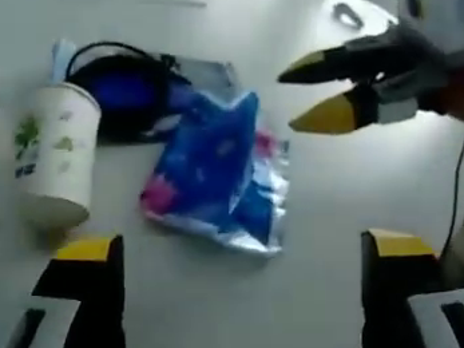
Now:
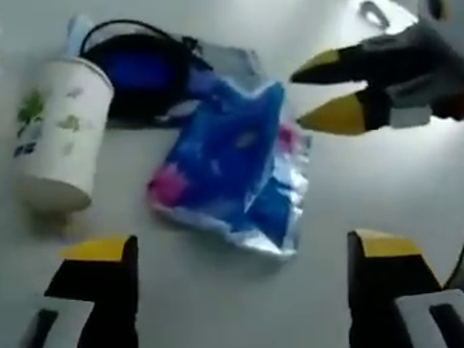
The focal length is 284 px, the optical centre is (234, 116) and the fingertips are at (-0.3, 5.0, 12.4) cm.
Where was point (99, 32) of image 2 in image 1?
[82, 56]
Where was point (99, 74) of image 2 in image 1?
[86, 97]
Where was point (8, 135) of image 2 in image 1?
[7, 159]
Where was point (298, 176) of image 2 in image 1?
[278, 178]
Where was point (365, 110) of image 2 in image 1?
[355, 108]
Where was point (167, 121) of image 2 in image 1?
[153, 135]
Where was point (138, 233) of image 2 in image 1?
[124, 233]
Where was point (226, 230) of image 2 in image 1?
[214, 232]
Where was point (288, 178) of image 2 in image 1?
[268, 181]
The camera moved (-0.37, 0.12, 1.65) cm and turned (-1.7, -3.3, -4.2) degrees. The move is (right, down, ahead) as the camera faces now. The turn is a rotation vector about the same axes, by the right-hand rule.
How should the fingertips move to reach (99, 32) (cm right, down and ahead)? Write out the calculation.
Same point in image 1: (82, 56)
Lens distortion: too large to triangulate
Depth by eye ≈ 26.7 cm
Right of the camera ≈ -14.3 cm
Down from the camera ≈ -8.9 cm
From the fingertips = (right, down, depth) − fingertips = (-14.3, -8.9, 26.7) − (-0.3, 5.0, 12.4) = (-14.0, -13.9, 14.3) cm
Would the fingertips close on that exact spot? no
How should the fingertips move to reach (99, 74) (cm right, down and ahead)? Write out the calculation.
Same point in image 1: (86, 97)
Lens distortion: too large to triangulate
Depth by eye ≈ 17.0 cm
Right of the camera ≈ -8.8 cm
Down from the camera ≈ -2.8 cm
From the fingertips = (right, down, depth) − fingertips = (-8.8, -2.8, 17.0) − (-0.3, 5.0, 12.4) = (-8.5, -7.8, 4.6) cm
Would the fingertips close on that exact spot? no
